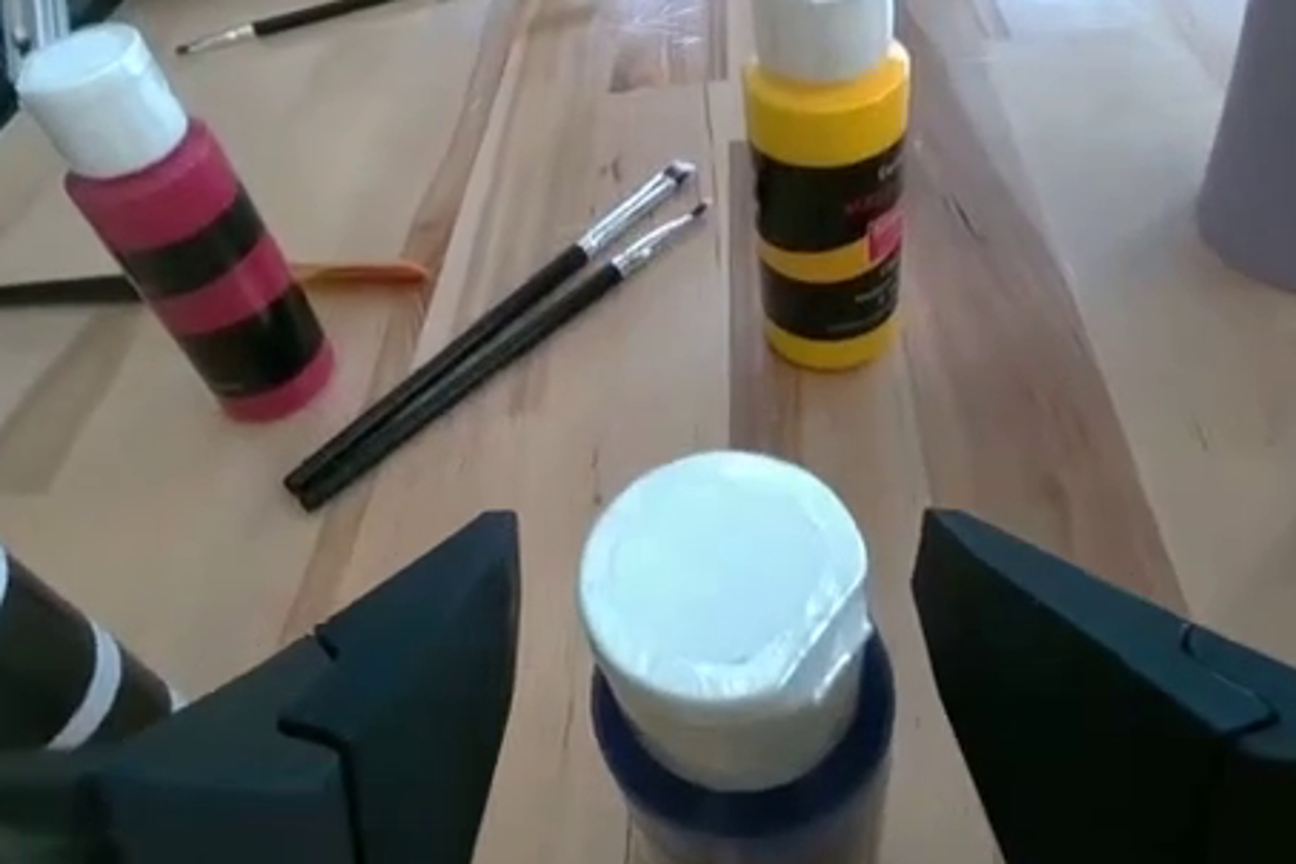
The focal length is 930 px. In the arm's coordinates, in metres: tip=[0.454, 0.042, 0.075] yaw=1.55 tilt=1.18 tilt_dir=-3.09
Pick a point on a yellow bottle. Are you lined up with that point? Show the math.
Yellow bottle: at (828, 81)
Spot straight below the gripper: (786, 806)
Offset right in the image ≈ 0.026 m
Offset up in the image ≈ 0.100 m
Image right, in the arm's axes = (cos(yaw), sin(yaw)) = (cos(1.55), sin(1.55)) = (0.021, 1.000)
Image up, in the arm's axes = (-sin(yaw), cos(yaw)) = (-1.000, 0.021)
Move = offset right · image right + offset up · image up = 0.026 · (0.021, 1.000) + 0.100 · (-1.000, 0.021) = (-0.099, 0.028) m
Target = tip + move = (0.454, 0.042) + (-0.099, 0.028) = (0.355, 0.070) m
Distance to move = √((-0.099)² + 0.028²) = 0.103 m
Lined up (within 0.02 m)? 0.103 ≥ 0.02, so no
